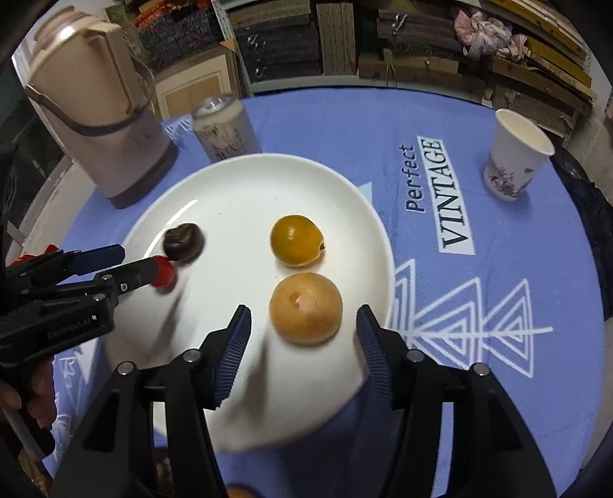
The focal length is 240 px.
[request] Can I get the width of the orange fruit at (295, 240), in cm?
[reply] 3.5 centimetres
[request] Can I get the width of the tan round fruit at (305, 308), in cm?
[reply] 4.4 centimetres
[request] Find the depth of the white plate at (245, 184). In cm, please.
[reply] 22.9 centimetres
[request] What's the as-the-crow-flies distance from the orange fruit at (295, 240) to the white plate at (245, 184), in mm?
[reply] 111 millimetres
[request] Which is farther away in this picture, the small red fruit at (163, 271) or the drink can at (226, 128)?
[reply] The drink can
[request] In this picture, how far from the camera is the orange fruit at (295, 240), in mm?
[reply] 155 millimetres
